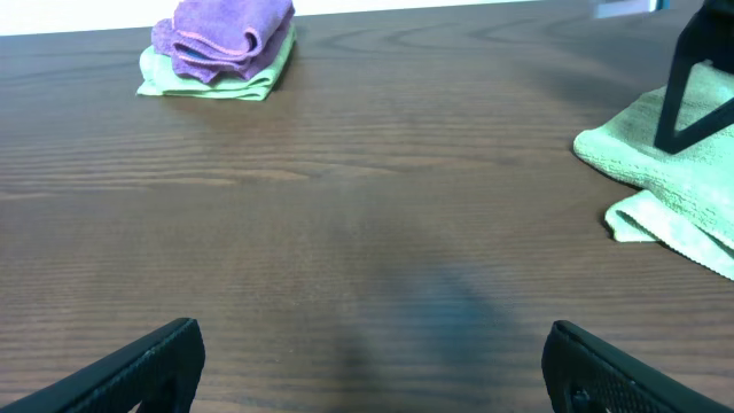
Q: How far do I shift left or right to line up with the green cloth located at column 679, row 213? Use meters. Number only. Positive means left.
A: -0.227
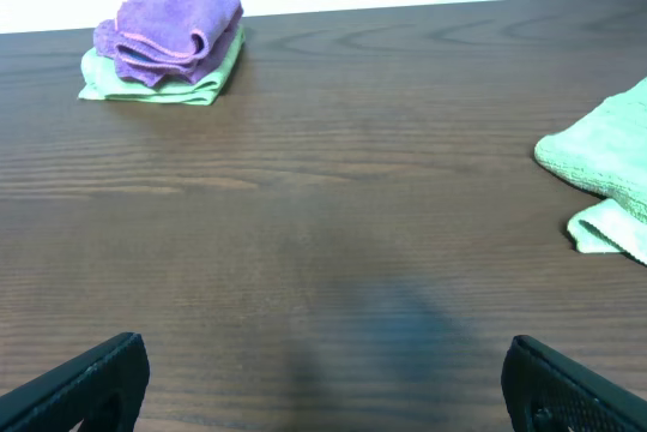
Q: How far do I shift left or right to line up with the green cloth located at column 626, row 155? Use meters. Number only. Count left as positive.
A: -0.244
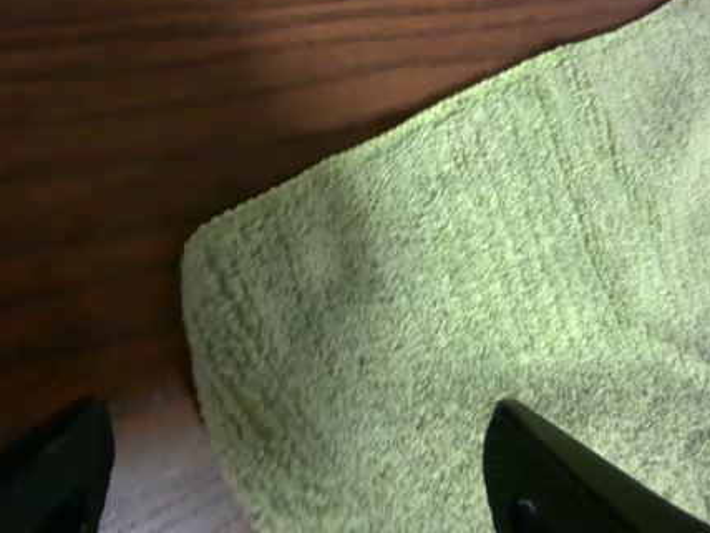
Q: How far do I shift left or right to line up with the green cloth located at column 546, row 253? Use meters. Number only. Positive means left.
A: -0.077
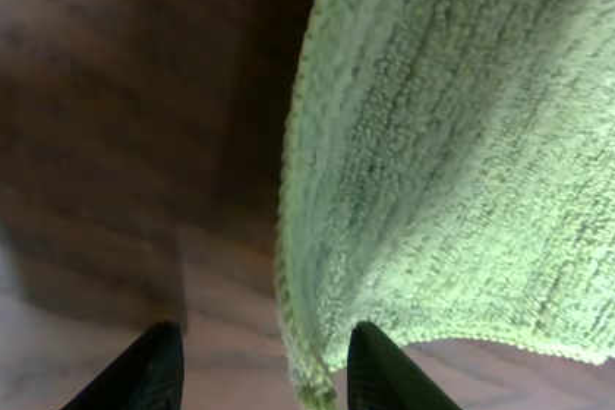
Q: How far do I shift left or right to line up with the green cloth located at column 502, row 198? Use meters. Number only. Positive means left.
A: -0.057
